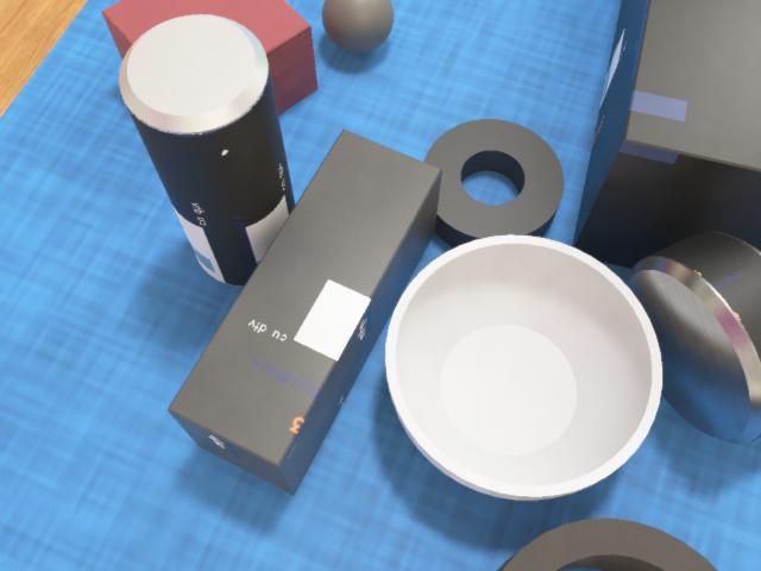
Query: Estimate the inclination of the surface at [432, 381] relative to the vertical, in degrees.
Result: 51
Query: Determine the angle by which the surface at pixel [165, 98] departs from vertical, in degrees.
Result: 90
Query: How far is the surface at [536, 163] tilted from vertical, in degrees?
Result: 90
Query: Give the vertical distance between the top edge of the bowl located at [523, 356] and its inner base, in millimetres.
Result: 42
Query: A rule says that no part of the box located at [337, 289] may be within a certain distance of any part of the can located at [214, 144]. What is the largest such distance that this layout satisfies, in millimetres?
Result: 6
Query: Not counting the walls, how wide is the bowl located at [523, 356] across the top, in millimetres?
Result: 104
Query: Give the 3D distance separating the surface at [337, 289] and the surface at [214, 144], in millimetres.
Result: 79
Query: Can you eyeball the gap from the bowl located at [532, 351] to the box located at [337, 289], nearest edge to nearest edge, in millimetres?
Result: 9
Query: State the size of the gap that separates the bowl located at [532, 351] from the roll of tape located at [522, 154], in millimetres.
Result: 18
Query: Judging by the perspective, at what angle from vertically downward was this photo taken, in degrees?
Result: 25
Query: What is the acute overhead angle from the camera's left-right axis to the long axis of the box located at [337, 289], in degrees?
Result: 63
